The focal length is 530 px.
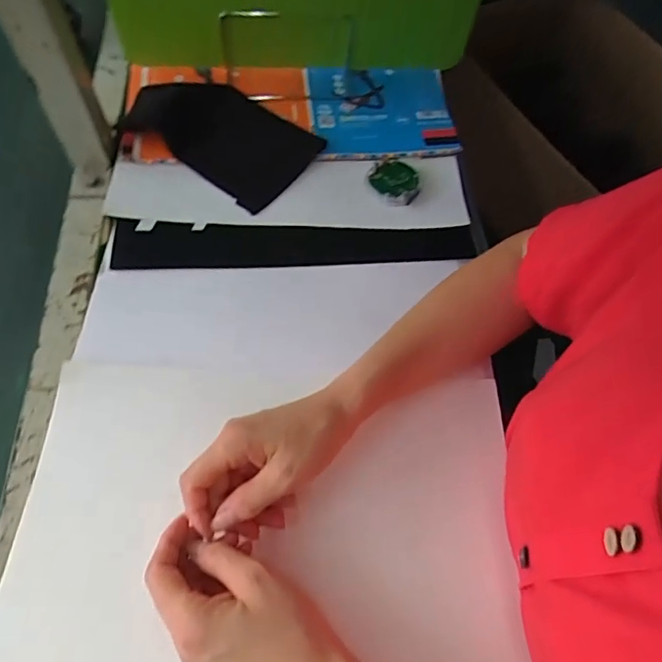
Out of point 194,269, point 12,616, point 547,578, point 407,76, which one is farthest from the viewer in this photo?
point 407,76

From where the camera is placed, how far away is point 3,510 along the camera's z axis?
0.390 m

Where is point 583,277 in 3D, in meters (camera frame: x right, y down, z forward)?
(0.179, -0.038, 0.372)

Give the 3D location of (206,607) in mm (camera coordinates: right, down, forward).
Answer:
(-73, 163, 310)

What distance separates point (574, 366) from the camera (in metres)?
0.326

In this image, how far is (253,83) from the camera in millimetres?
635

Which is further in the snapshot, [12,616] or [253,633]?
[12,616]

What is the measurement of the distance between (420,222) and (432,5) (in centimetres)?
33.7

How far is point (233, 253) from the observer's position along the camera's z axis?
53.8 cm

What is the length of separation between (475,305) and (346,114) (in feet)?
1.049

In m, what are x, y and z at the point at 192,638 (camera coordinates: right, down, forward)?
(-0.079, 0.176, 0.301)

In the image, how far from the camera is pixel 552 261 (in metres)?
0.399

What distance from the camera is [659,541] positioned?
0.229 metres

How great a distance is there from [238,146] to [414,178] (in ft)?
0.651

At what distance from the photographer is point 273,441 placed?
0.356 m

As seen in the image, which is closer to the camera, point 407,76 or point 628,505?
point 628,505

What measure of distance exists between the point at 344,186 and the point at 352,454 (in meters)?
0.281

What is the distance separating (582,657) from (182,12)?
656 millimetres

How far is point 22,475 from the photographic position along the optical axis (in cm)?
40.3

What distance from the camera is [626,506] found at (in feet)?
0.816

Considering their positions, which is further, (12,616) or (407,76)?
(407,76)

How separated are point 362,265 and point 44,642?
38.7cm

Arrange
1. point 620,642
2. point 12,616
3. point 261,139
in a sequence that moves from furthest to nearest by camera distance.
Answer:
point 261,139, point 12,616, point 620,642
